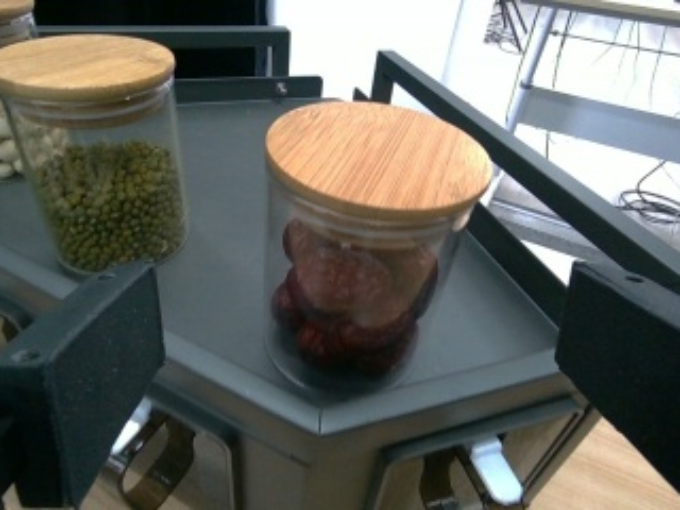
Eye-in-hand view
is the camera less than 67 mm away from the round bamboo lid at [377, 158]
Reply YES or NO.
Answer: NO
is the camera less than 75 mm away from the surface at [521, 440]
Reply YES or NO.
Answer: NO
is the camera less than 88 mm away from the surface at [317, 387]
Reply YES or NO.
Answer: NO
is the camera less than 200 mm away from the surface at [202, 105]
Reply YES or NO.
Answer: NO
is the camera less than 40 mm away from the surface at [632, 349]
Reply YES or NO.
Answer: NO
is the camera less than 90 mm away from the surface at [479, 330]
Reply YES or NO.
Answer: NO
